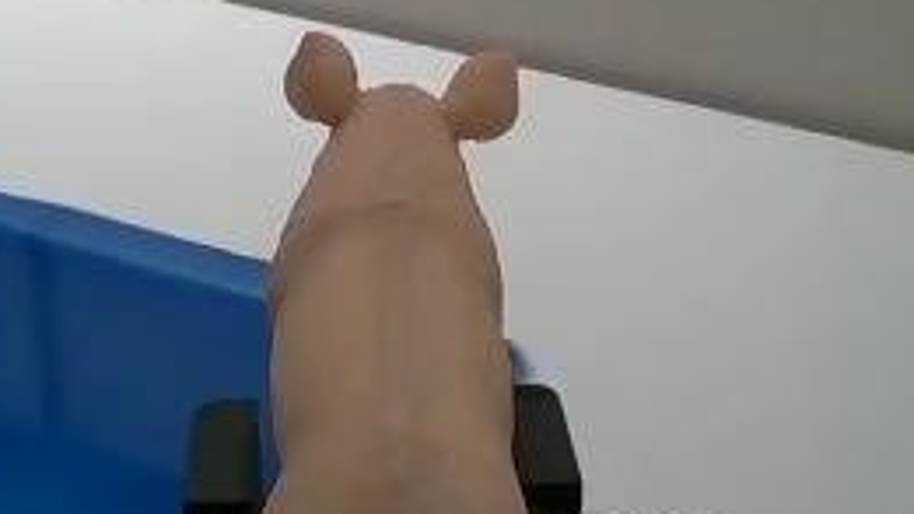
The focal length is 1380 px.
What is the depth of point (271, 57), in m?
0.565
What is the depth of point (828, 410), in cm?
40.8
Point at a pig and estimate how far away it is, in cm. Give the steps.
Position in the image: (390, 403)
Opposite edges: (272, 370), (513, 384)
Span in pixels = √((513 − 272)² + (384 − 370)²) = 241 px
Physical span ≈ 2.6 cm
Distance from the camera = focal length × physical span ÷ span in pixels = 1380 × 2.6 ÷ 241 = 14.9 cm
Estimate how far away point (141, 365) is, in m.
0.354
